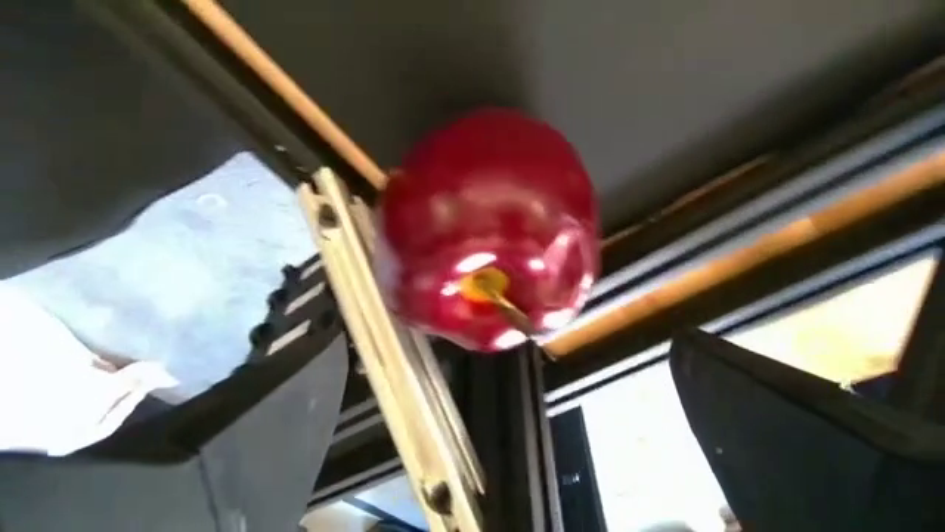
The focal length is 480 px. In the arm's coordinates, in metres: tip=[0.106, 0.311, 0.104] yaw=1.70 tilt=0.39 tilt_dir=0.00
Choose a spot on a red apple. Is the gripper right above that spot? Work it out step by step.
Red apple: at (490, 229)
Where the gripper would land: (517, 280)
Gap right in the image: about -0.007 m
Gap up in the image: about 0.013 m
Image right, in the arm's axes = (cos(yaw), sin(yaw)) = (cos(1.70), sin(1.70)) = (-0.129, 0.992)
Image up, in the arm's axes = (-sin(yaw), cos(yaw)) = (-0.992, -0.129)
Move = gap right * image right + gap up * image up = -0.007 * (-0.129, 0.992) + 0.013 * (-0.992, -0.129) = (-0.012, -0.009) m
Goal = tip + move = (0.106, 0.311) + (-0.012, -0.009) = (0.094, 0.302) m
Length of the move = sqrt((-0.012)^2 + (-0.009)^2) = 0.015 m
Lined up (within 0.02 m)? 0.015 < 0.02, so yes
